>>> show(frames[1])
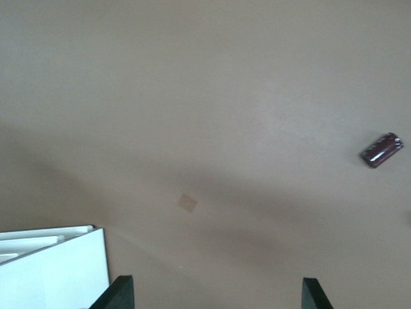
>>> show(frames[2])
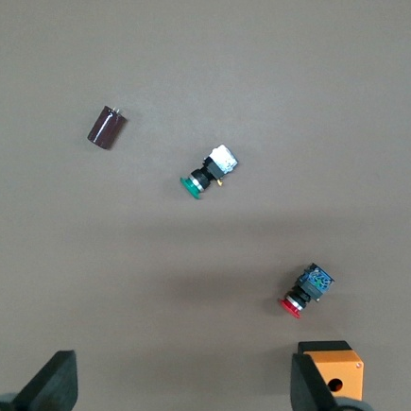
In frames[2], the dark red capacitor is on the left.
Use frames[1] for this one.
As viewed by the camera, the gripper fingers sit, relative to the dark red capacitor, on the left.
